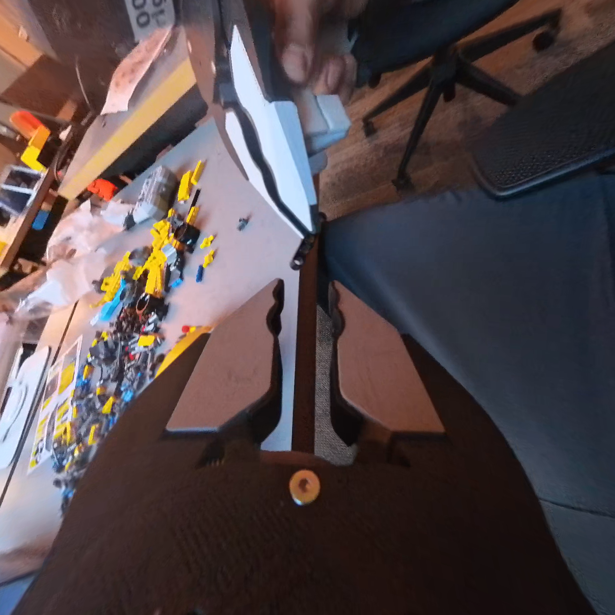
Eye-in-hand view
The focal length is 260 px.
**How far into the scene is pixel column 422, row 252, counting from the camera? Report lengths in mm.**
about 242 mm

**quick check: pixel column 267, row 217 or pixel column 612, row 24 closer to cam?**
pixel column 267, row 217

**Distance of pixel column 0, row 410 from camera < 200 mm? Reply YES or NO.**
NO

